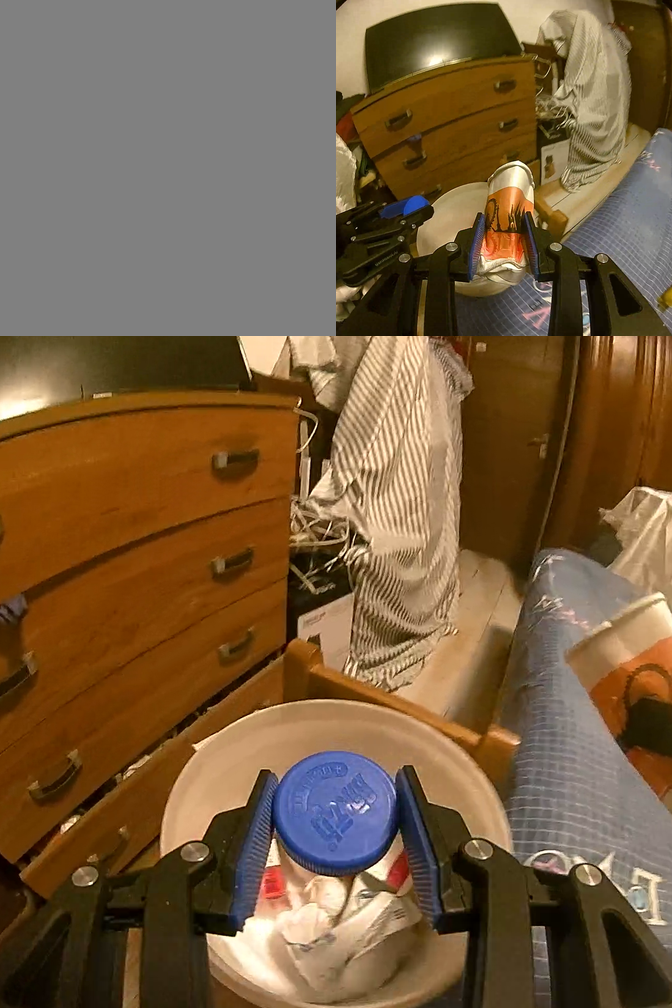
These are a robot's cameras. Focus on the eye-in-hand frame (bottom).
> Tell me if the blue plastic lid at (334, 812) is wider than 0.023 meters. Yes or no?
Yes
> In three-dimensional space, how far apart are the white bin at (432, 740) and the blue plastic lid at (334, 812) (metres)? Answer in a sentence.
Measured in 3D, the distance from the white bin at (432, 740) to the blue plastic lid at (334, 812) is 0.215 meters.
> Tell me the distance from the camera to the white bin at (432, 740). Answer in metres. Answer in a sentence.
The z-distance from the camera to the white bin at (432, 740) is 0.298 meters.
